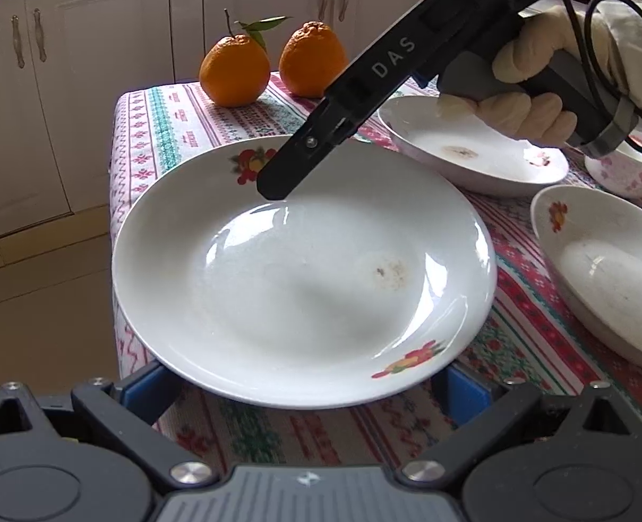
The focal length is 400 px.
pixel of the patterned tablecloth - (185, 118)
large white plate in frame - true
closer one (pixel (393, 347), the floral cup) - pixel (393, 347)
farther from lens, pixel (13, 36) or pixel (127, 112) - pixel (13, 36)
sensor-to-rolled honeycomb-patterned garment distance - can't see any rolled honeycomb-patterned garment
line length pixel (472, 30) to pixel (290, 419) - 19.8 centimeters
